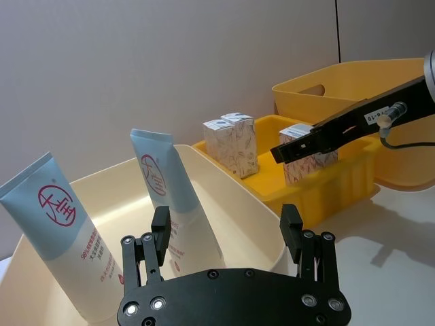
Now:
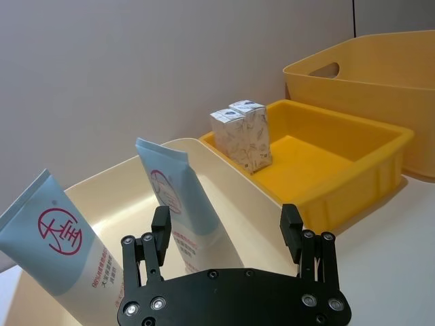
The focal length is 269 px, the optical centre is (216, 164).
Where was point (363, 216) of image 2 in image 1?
[338, 217]
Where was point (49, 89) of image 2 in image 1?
[56, 92]
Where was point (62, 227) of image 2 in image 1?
[59, 203]
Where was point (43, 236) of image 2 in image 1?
[42, 206]
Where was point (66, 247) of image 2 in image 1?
[61, 219]
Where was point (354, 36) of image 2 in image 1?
[339, 61]
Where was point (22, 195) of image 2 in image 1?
[26, 169]
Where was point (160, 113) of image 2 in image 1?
[157, 120]
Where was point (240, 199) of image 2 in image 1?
[225, 199]
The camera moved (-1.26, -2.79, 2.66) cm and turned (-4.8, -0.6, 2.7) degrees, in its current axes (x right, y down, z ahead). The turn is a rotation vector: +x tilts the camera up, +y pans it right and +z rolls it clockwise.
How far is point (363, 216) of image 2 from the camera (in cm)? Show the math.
Same point in image 1: (338, 217)
Lens distortion: small
With the camera's turn undone = (338, 217) rotated by (4.8, 0.6, -2.7) degrees = (342, 188)
Disparity in y = 188 - 216 = -28 px
Pixels from centre = 188 - 164 = 24 px
Depth = (focal length * move down - pixels from centre * move ahead) / disparity = (269 * (-2.79) - 24 * 2.66) / (-28) = (-750.51 - 63.84) / (-28) = -814.35 / (-28) = 29.1 cm
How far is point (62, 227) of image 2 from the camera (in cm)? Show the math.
Same point in image 1: (59, 203)
Lens distortion: small
With the camera's turn undone = (59, 203) rotated by (4.8, 0.6, -2.7) degrees = (66, 187)
Disparity in y = 187 - 227 = -40 px
Pixels from centre = 187 - 164 = 23 px
Depth = (focal length * move down - pixels from centre * move ahead) / disparity = (269 * (-2.79) - 23 * 2.66) / (-40) = (-750.51 - 61.18) / (-40) = -811.69 / (-40) = 20.3 cm
